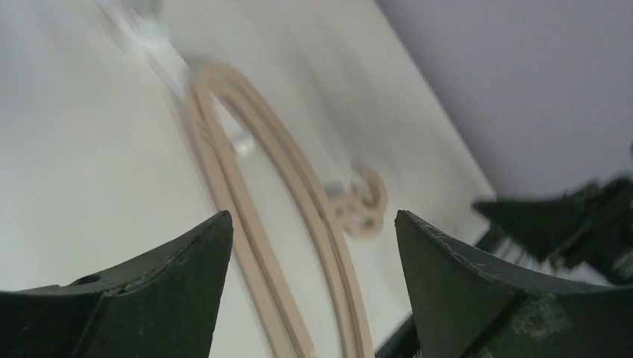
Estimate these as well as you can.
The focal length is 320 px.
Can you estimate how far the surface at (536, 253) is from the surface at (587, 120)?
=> Roughly 436 mm.
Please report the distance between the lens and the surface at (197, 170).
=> Maybe 363 mm.
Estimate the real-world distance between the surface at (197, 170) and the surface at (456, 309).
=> Around 331 mm, point to point.
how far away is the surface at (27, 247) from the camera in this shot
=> The surface at (27, 247) sits about 262 mm away.
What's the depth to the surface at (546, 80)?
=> About 600 mm.
